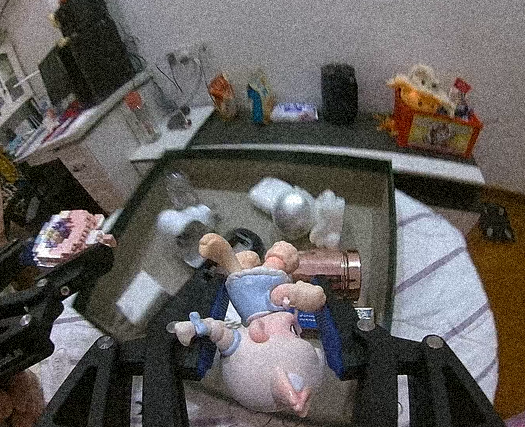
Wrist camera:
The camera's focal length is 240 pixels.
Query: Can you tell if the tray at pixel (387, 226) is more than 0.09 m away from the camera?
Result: yep
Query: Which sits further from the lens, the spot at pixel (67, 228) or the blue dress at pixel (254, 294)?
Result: spot at pixel (67, 228)
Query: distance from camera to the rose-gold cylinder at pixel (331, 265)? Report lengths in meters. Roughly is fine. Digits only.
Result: 0.17
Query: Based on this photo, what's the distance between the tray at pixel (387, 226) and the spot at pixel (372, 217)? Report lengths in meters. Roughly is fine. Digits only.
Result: 0.05
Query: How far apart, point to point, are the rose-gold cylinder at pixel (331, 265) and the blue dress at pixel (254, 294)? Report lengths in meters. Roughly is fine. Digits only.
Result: 0.09
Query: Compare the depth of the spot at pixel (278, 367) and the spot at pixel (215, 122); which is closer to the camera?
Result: spot at pixel (278, 367)
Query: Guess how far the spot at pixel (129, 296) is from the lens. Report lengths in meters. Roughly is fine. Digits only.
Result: 0.21
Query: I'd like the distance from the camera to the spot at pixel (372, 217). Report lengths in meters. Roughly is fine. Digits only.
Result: 0.24
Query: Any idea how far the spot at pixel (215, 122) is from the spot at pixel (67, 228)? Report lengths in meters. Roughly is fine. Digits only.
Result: 1.04
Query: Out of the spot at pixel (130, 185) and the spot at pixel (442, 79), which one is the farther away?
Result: spot at pixel (130, 185)
